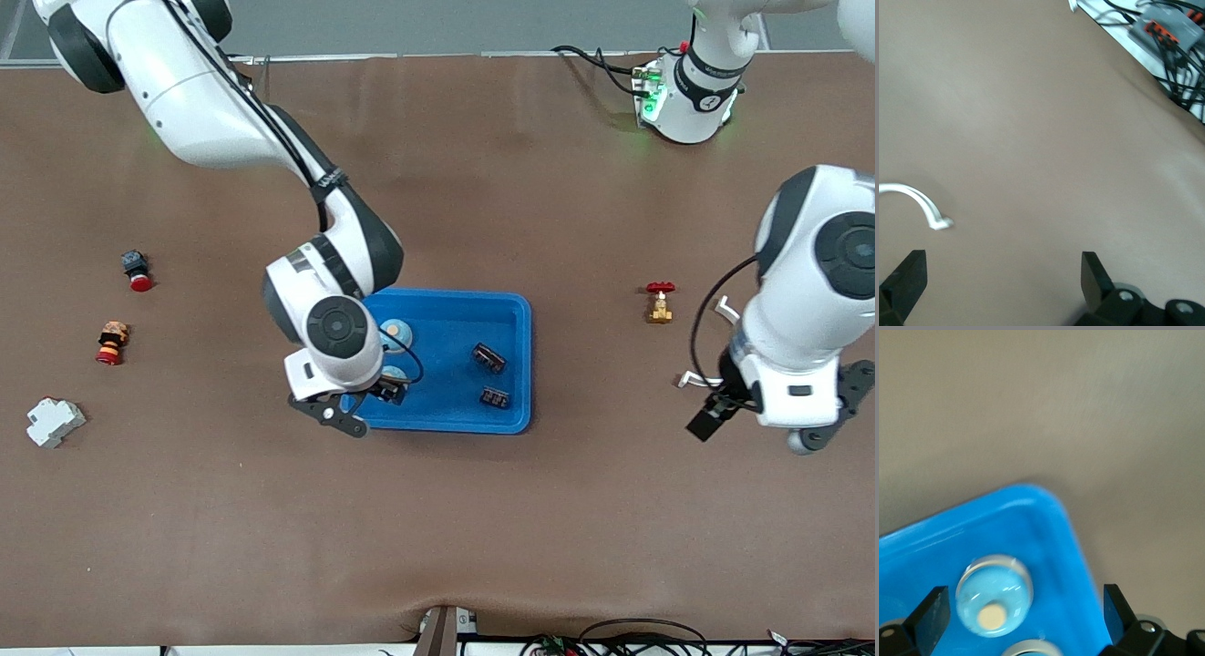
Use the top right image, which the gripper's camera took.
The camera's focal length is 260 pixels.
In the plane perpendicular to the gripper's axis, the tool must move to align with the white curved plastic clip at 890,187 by 20.6 cm to the left and 0.2 cm up.
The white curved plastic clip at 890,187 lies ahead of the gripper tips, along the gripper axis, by 27.2 cm.
